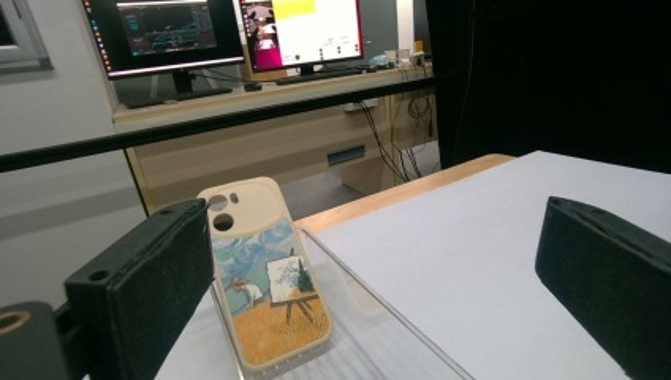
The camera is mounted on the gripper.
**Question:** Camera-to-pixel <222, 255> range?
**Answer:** 297 millimetres

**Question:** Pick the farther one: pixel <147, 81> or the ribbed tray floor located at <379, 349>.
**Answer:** pixel <147, 81>

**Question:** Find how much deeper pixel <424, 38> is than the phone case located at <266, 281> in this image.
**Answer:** 1717 millimetres

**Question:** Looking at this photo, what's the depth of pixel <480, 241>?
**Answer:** 413 millimetres

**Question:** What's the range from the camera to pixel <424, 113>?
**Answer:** 1858 millimetres

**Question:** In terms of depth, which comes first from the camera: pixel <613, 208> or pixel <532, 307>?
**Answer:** pixel <532, 307>

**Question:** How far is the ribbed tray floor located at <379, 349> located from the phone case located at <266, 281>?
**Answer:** 110 millimetres

